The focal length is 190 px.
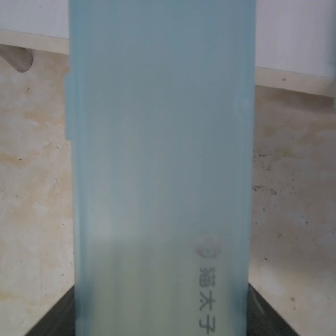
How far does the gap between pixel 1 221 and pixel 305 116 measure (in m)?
0.324

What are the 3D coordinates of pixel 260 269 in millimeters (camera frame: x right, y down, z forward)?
(81, 83, 164)

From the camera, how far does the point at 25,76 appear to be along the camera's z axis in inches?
8.80

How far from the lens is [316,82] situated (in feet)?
0.434

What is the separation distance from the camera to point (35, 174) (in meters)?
0.197

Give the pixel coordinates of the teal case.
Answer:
(162, 145)

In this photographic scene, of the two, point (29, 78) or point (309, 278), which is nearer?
point (309, 278)

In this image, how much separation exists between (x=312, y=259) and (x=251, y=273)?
0.053 m

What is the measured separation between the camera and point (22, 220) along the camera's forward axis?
188 mm

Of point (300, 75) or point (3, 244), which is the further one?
point (3, 244)

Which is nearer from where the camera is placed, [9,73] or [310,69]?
[310,69]

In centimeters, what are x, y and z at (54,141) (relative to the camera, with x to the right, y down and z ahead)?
(-12.6, -2.6, 20.4)

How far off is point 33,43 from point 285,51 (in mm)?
203

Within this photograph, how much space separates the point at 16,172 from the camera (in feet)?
0.655

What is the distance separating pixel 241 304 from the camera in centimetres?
7.3

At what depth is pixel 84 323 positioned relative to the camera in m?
0.068

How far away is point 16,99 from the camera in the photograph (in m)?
0.218

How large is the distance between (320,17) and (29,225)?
0.293 meters
